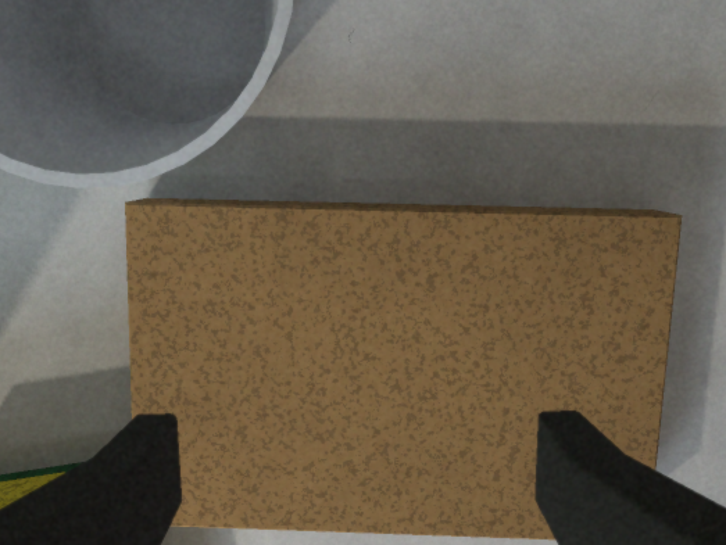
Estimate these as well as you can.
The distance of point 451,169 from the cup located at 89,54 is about 11.9 centimetres.
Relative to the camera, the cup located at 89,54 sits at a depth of 22.6 centimetres.
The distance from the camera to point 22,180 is 23.6 centimetres.
